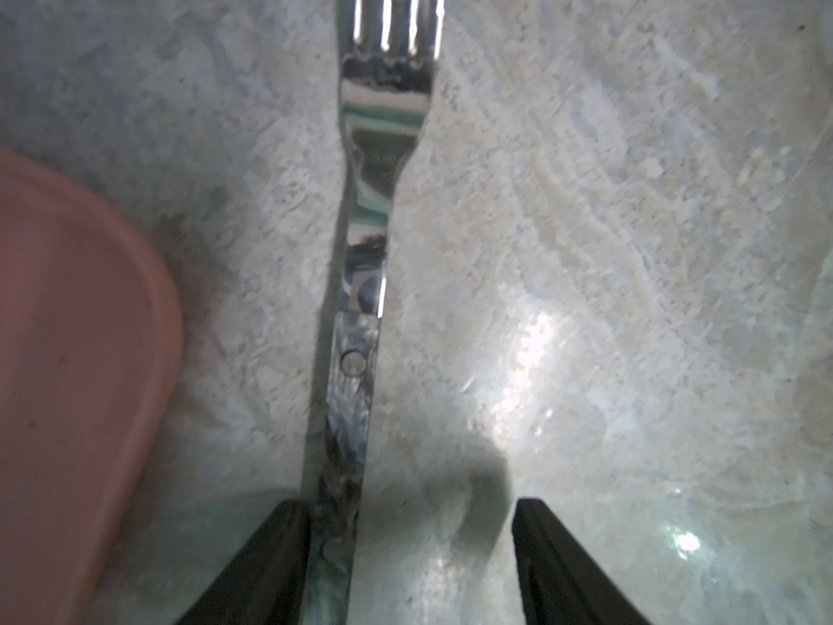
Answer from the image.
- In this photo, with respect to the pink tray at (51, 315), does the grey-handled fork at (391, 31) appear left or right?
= right
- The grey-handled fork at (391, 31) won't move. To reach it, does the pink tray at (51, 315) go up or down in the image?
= up
